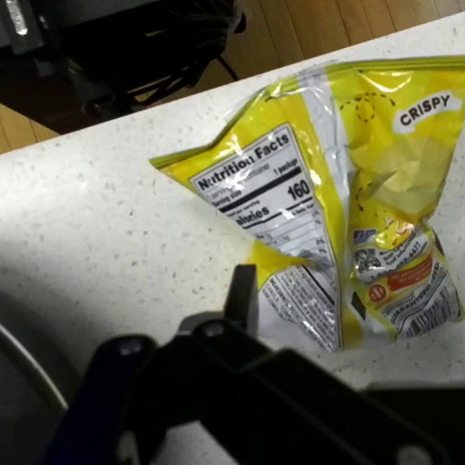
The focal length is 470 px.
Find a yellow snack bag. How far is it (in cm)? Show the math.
Location: (340, 214)
Endpoints: (312, 67), (328, 350)
Size in the image = √((328 − 312)² + (350 − 67)²) = 283 px
Real size ≈ 11.1 cm
Distance = focal length × real size ÷ size in the image = 470 × 11.1 ÷ 283 = 18.4 cm
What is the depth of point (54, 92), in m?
0.54
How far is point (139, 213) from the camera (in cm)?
24.0
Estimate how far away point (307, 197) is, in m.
0.17
